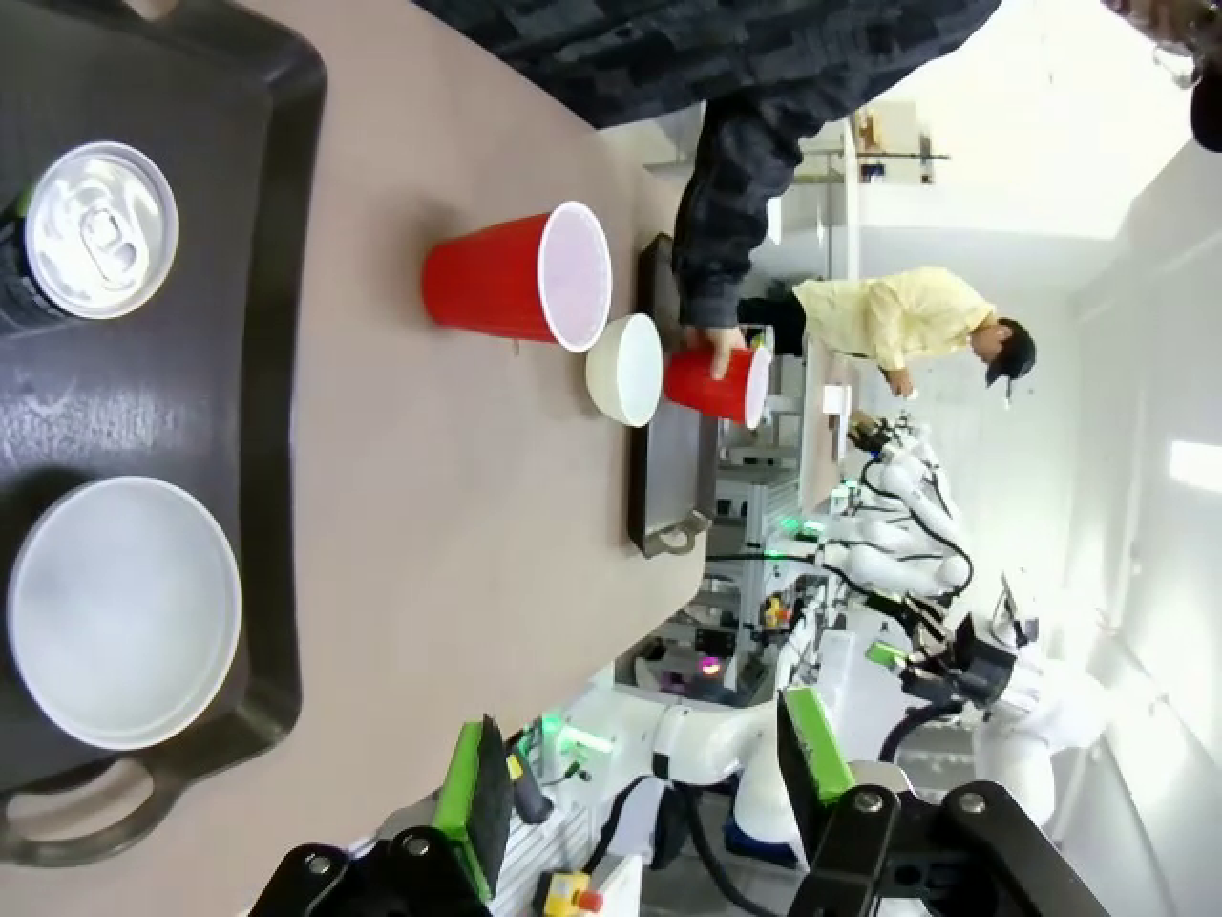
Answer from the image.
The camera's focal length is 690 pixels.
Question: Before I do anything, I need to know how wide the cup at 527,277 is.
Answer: ~3.2 inches

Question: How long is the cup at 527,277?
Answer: ~4.9 inches

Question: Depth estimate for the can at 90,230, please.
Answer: ~5.8 inches

